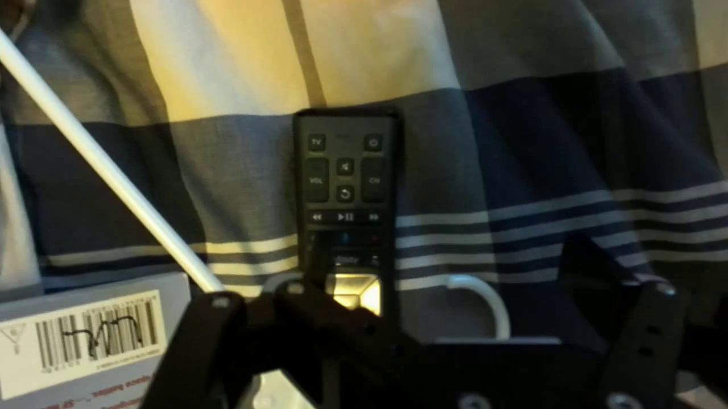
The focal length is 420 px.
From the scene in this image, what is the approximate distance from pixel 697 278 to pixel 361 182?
17.4cm

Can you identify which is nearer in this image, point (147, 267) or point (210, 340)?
point (210, 340)

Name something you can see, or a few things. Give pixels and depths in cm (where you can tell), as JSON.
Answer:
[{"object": "plaid bedspread", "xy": [540, 136], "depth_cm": 20.5}, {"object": "straight white rod", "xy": [114, 170]}, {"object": "grey box", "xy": [86, 341], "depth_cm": 17.1}, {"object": "pale curved hook", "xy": [496, 304], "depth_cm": 20.8}, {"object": "black remote", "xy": [347, 195], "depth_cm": 19.3}]

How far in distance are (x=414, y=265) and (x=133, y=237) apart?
137mm

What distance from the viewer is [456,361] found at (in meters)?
0.082

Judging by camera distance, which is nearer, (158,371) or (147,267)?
(158,371)

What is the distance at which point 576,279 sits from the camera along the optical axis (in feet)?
0.485

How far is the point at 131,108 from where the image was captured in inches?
7.76

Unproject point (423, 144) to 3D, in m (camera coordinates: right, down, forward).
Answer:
(0.028, -0.030, 0.204)

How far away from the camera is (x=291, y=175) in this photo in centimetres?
20.3

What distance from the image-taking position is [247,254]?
0.201m

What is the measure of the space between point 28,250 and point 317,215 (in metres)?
0.129

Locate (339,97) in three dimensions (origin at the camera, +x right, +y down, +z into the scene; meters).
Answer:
(-0.013, -0.053, 0.205)

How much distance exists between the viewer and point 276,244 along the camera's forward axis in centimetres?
20.1

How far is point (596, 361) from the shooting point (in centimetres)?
8.3

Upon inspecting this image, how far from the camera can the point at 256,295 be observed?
0.202 metres

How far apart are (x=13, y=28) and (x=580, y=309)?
253 mm
